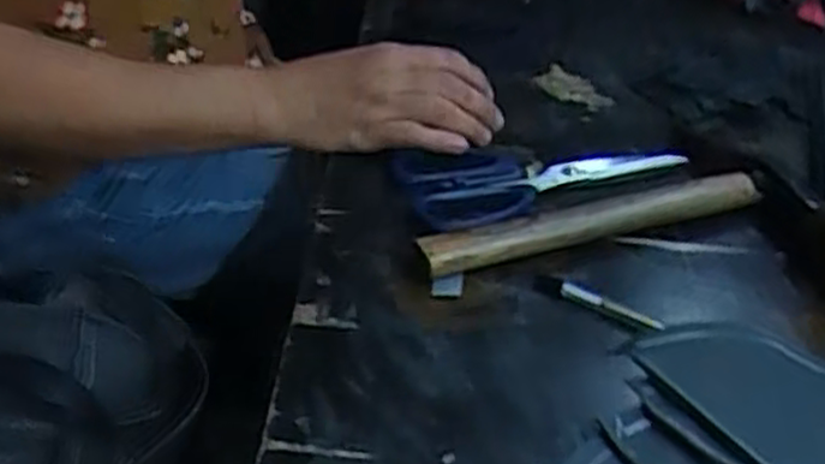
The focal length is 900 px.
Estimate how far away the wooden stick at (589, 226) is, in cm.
51.4
